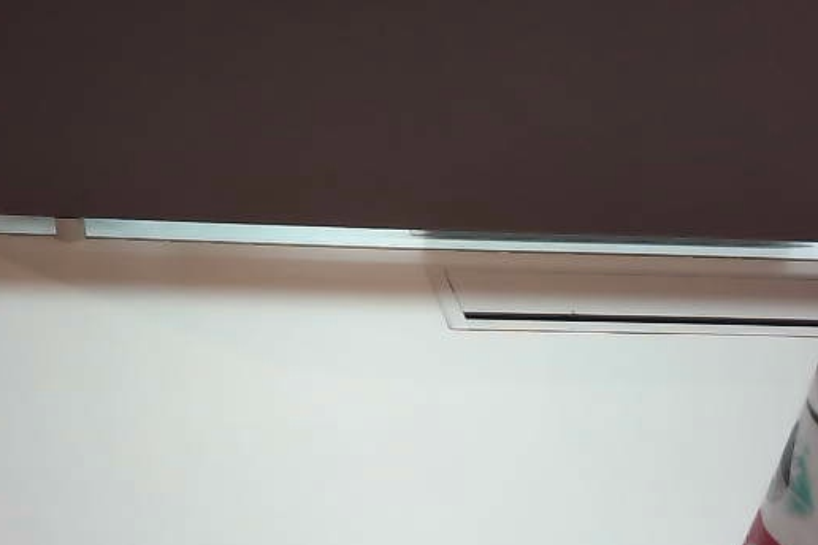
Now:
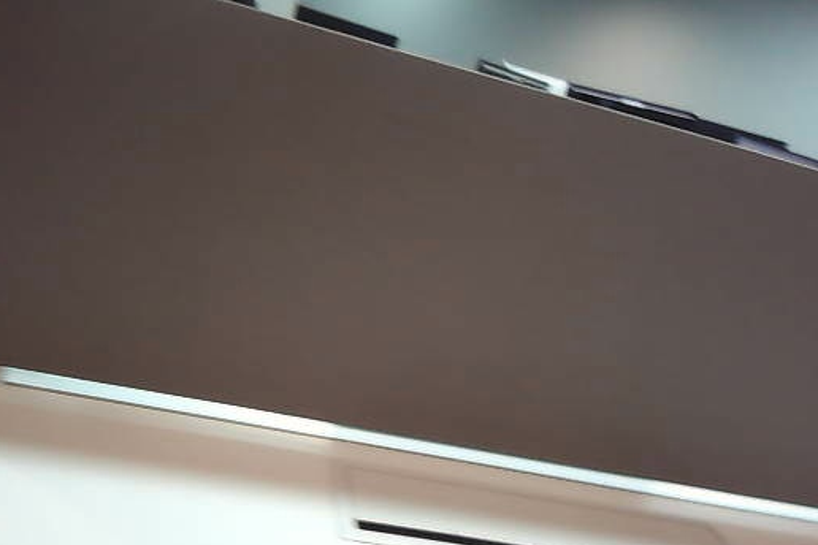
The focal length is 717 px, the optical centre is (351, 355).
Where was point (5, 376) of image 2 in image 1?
[90, 229]
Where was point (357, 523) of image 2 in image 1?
[464, 315]
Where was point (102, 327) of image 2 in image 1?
[170, 159]
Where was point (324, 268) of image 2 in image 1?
[389, 46]
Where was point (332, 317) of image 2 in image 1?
[407, 105]
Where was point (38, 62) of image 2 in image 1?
out of view
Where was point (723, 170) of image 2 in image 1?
out of view
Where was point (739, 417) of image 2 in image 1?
out of view
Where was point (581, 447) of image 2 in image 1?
[707, 214]
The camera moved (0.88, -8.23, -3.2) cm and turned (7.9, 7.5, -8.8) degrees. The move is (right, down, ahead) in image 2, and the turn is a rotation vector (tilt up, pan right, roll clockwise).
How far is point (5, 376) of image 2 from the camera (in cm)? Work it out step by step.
Same point in image 1: (90, 229)
Lens distortion: small
With the camera's turn undone = (90, 229) rotated by (-7.9, -7.5, 8.8) degrees = (0, 278)
Disparity in y = 278 - 376 = -98 px
Pixels from centre = 278 - 355 = -77 px
Depth = (focal length * move down - pixels from centre * move ahead) / disparity = (717 * (-8.23) - (-77) * (-3.2)) / (-98) = (-5900.91 - 246.4) / (-98) = -6147.31 / (-98) = 62.7 cm
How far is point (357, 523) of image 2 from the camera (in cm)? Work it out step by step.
Same point in image 1: (464, 315)
Lens distortion: small
With the camera's turn undone = (464, 315) rotated by (-7.9, -7.5, 8.8) degrees = (367, 424)
Disparity in y = 424 - 523 = -99 px
Pixels from centre = 424 - 355 = 69 px
Depth = (focal length * move down - pixels from centre * move ahead) / disparity = (717 * (-8.23) - 69 * (-3.2)) / (-99) = (-5900.91 - (-220.8)) / (-99) = -5680.11 / (-99) = 57.4 cm
